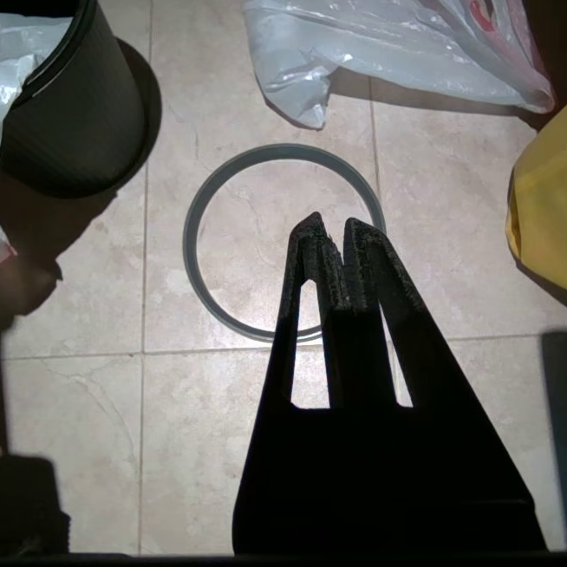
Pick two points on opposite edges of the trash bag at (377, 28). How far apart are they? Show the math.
Physical span ≈ 34.2 cm
Endpoints: (249, 37), (525, 18)
Span in the image = √((525 - 249)² + (37 - 18)²) = 277 px
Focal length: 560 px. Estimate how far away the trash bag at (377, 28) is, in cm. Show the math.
Distance from the camera = focal length · physical span / span in the image = 560 · 34.2 / 277 = 69.1 cm
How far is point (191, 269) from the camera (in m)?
0.68
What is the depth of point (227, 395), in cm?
65.0
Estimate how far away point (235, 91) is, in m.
0.73
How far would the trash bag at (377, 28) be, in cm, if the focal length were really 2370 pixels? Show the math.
Distance from the camera = focal length · physical span / span in the image = 2370 · 34.2 / 277 = 292.6 cm
